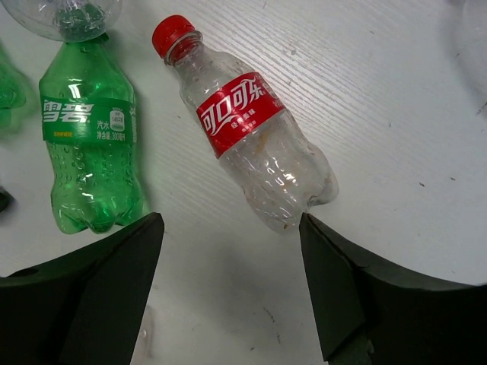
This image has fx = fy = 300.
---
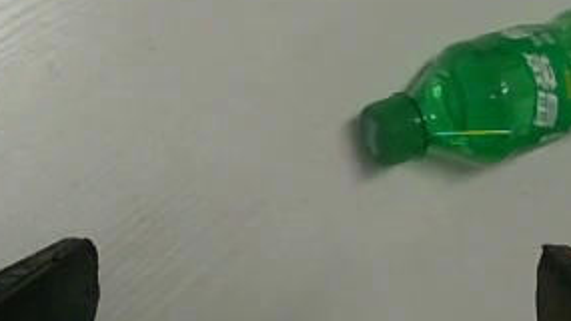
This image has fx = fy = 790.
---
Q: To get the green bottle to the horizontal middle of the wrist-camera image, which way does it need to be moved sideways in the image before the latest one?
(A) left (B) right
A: B
